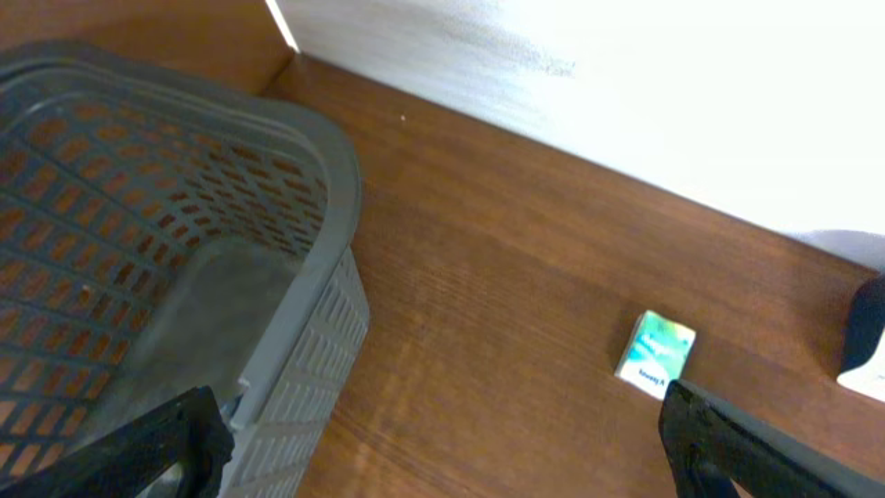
Question: lateral delta fingertips to the small green box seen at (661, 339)
Report lengths in centimeters. Roughly is fine.
Answer: right 22 centimeters

Question: What is the depth gap between the gripper fingertips and the small green box, along the approach direction only? Report lengths in centimeters. Roughly is fine.
Answer: 30 centimeters

